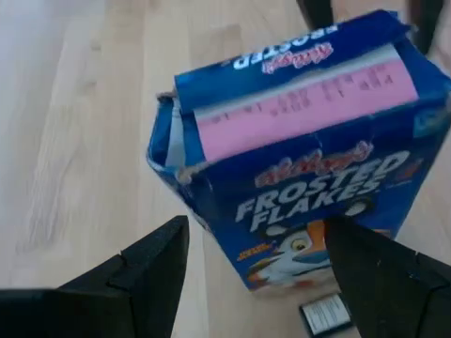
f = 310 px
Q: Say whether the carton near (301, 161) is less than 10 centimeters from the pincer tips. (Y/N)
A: Y
